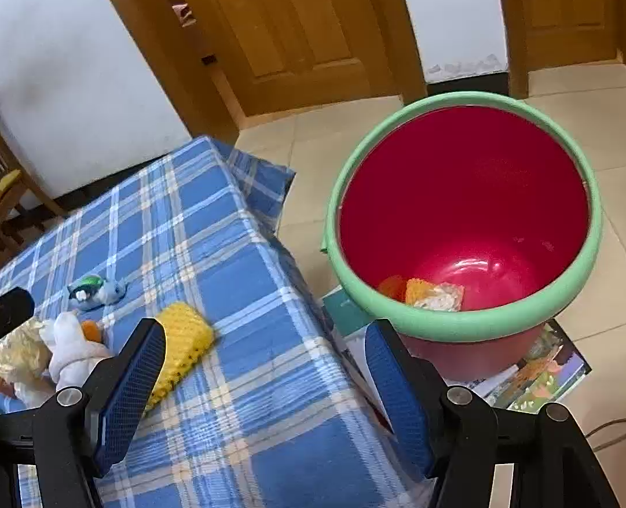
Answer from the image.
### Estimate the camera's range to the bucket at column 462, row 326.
20.3 cm

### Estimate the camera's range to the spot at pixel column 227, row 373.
21.0 cm

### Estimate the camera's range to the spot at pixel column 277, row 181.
55.3 cm

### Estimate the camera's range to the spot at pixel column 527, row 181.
33.6 cm

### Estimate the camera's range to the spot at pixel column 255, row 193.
50.7 cm

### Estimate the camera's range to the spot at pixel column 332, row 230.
30.4 cm

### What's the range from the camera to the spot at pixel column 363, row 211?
36.4 cm

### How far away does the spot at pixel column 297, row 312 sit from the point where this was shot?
22.8 cm

